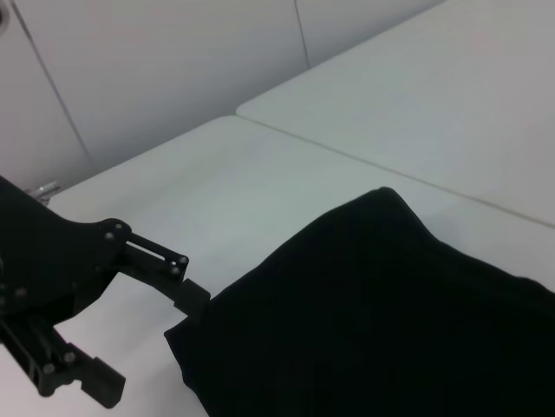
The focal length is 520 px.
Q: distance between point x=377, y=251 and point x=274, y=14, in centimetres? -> about 56 centimetres
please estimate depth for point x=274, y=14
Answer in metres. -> about 0.85 metres
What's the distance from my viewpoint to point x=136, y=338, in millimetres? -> about 422 millimetres
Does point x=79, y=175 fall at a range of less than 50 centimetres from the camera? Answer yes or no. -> no
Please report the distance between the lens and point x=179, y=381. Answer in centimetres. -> about 37 centimetres
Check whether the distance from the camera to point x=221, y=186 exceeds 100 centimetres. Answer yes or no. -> no
